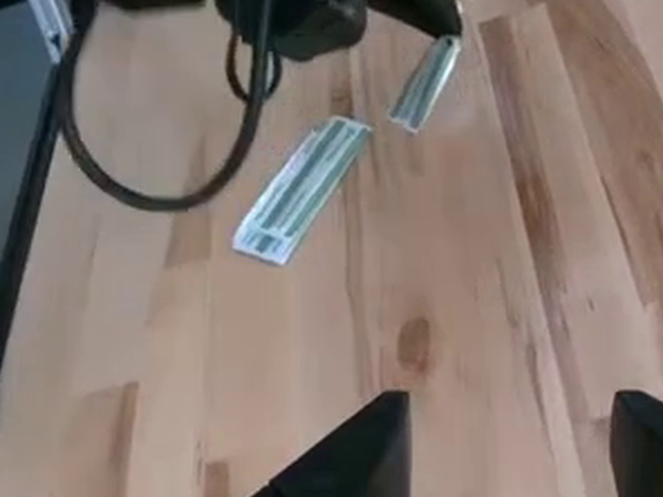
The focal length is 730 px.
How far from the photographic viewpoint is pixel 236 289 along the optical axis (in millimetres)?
416

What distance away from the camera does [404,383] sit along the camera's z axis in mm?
341

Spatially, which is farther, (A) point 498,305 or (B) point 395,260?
(B) point 395,260

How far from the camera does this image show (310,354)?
14.64 inches

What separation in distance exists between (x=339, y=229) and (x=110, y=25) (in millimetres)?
330

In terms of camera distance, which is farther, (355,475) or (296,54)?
(296,54)

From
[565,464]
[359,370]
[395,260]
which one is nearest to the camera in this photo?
[565,464]

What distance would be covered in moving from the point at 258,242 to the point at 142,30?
0.27 m

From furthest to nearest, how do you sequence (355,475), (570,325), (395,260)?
1. (395,260)
2. (570,325)
3. (355,475)

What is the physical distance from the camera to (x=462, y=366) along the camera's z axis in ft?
1.09

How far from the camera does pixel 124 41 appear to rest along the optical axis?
61.0 cm

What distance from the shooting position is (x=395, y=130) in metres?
0.44

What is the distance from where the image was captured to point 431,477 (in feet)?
1.01

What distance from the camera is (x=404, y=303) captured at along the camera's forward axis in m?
0.37

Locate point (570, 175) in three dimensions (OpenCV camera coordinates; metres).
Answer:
(0.126, -0.039, 0.370)

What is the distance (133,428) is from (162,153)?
198 millimetres

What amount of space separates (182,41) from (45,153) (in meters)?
0.13

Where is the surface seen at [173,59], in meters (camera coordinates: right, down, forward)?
(-0.113, -0.139, 0.569)

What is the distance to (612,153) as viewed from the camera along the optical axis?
36.7 cm

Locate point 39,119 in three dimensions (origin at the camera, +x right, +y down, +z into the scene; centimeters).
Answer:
(-21.3, -9.4, 58.6)

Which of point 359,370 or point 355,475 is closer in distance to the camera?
point 355,475

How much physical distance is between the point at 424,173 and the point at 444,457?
0.550ft

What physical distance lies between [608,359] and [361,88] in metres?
0.25
